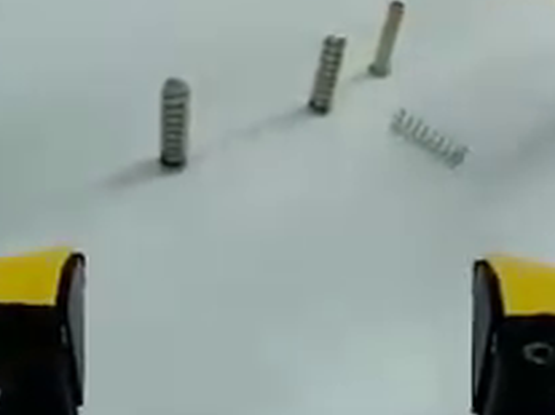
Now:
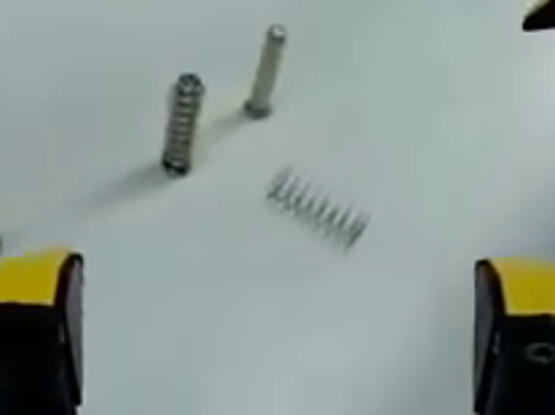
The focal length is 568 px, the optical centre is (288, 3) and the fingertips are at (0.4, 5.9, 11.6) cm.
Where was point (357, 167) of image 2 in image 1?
[458, 112]
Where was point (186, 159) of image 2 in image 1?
[328, 100]
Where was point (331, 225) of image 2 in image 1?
[439, 152]
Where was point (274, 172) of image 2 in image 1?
[394, 113]
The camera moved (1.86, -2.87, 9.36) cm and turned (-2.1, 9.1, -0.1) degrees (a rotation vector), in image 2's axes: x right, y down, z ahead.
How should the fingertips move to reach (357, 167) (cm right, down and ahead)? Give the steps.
Same point in image 1: (458, 112)
Lens distortion: small
Without the rotation = (458, 112) rotated by (2.1, -9.1, 0.1) degrees = (363, 87)
Disparity in y = 87 - 167 = -80 px
Pixels from centre = 87 - 3 = 84 px
Depth = (focal length * move down - pixels from centre * move ahead) / disparity = (568 * (-2.87) - 84 * 9.36) / (-80) = (-1630.16 - 786.24) / (-80) = -2416.4 / (-80) = 30.2 cm
Right of the camera: about 3.8 cm
Down from the camera: about 9.0 cm
From the fingertips = (right, down, depth) - fingertips = (3.8, 9.0, 30.2) - (0.4, 5.9, 11.6) = (3.4, 3.1, 18.6) cm
Between the fingers? no
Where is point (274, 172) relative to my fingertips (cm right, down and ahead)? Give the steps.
Same point in image 1: (394, 113)
Lens distortion: small
Without the rotation = (394, 113) rotated by (2.1, -9.1, 0.1) degrees = (302, 90)
Disparity in y = 90 - 172 = -82 px
Pixels from centre = 90 - 3 = 87 px
Depth = (focal length * move down - pixels from centre * move ahead) / disparity = (568 * (-2.87) - 87 * 9.36) / (-82) = (-1630.16 - 814.32) / (-82) = -2444.48 / (-82) = 29.8 cm
Right of the camera: about -0.8 cm
Down from the camera: about 9.2 cm
From the fingertips = (right, down, depth) - fingertips = (-0.8, 9.2, 29.8) - (0.4, 5.9, 11.6) = (-1.2, 3.3, 18.2) cm
Between the fingers? no
